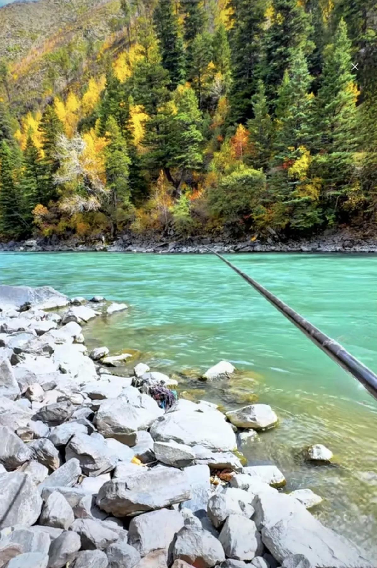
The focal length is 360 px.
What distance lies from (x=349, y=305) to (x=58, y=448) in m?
8.10

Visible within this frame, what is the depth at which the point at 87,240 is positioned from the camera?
3766 cm

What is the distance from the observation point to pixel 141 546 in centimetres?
192

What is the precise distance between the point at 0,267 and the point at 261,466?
21942 mm

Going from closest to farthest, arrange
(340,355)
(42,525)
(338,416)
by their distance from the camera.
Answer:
1. (340,355)
2. (42,525)
3. (338,416)

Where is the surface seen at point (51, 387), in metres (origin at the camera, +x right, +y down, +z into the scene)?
(-1.61, 1.22, 4.20)

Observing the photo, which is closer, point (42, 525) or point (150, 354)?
point (42, 525)

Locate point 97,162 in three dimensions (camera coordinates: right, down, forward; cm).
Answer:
(-920, -1231, 3606)

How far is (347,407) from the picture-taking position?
4.00m

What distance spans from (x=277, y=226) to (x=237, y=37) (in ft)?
82.7

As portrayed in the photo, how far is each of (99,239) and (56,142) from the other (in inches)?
548

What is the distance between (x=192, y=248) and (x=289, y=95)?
44.5ft

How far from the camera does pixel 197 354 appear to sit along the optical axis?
5859 mm

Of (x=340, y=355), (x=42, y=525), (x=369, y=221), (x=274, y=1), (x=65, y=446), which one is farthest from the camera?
(x=274, y=1)

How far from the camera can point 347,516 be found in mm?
2436

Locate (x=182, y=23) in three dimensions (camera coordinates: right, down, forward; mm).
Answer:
(-893, -38999, 53250)

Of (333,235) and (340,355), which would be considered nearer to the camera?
(340,355)

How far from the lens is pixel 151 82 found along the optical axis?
1469 inches

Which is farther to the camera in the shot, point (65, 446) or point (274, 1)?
point (274, 1)

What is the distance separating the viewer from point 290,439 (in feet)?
11.1

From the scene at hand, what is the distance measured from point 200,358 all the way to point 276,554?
12.4ft

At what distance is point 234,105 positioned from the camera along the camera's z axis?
3656 cm

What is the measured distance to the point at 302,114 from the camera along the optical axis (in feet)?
83.5
